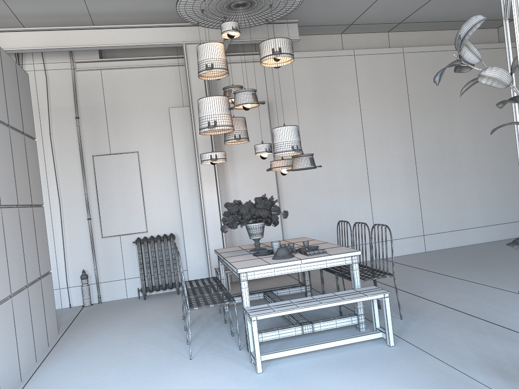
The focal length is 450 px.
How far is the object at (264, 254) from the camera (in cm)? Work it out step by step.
Endpoints: (252, 254), (273, 253)
Actual size ≈ 22.2 cm
Apparent size = sqrt((273 - 252)^2 + (254 - 253)^2) = 21 px
Distance = focal length * actual size / apparent size = 450 * 22.2 / 21 = 475.7 cm
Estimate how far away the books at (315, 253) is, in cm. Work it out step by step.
Endpoints: (299, 253), (325, 249)
Actual size ≈ 26.6 cm
Apparent size = sqrt((325 - 299)^2 + (253 - 249)^2) = 26 px
Distance = focal length * actual size / apparent size = 450 * 26.6 / 26 = 460.4 cm
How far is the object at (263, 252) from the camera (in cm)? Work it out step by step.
Endpoints: (252, 253), (273, 251)
Actual size ≈ 21.8 cm
Apparent size = sqrt((273 - 252)^2 + (253 - 251)^2) = 21 px
Distance = focal length * actual size / apparent size = 450 * 21.8 / 21 = 467.1 cm
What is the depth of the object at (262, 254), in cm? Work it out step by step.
Endpoints: (252, 254), (272, 251)
Actual size ≈ 22.3 cm
Apparent size = sqrt((272 - 252)^2 + (254 - 251)^2) = 20 px
Distance = focal length * actual size / apparent size = 450 * 22.3 / 20 = 501.8 cm
